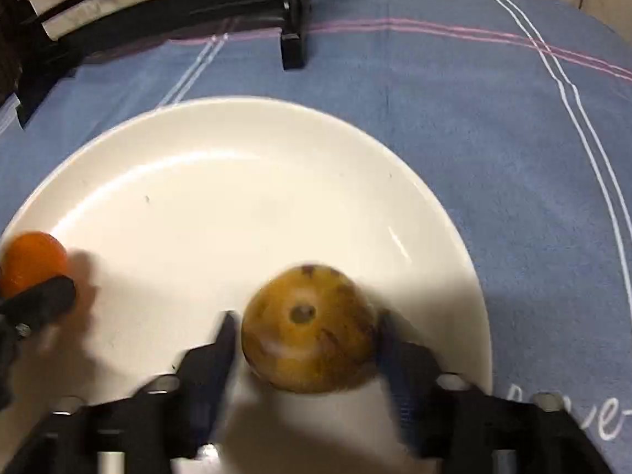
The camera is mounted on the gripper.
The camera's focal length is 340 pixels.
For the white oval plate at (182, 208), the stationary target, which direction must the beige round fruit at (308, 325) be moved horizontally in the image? left
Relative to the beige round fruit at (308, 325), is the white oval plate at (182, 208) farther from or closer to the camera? farther
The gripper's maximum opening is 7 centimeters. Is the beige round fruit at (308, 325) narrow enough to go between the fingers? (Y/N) Y
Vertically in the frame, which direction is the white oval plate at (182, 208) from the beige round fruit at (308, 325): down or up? up
